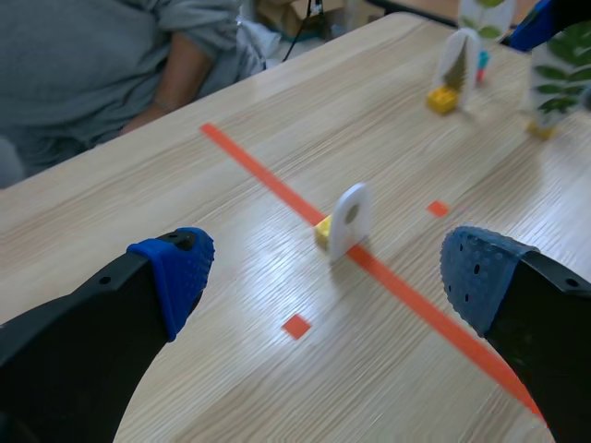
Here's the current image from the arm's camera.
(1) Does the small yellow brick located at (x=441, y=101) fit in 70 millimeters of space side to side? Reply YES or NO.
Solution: YES
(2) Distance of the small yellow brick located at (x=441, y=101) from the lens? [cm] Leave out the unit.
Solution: 52.7
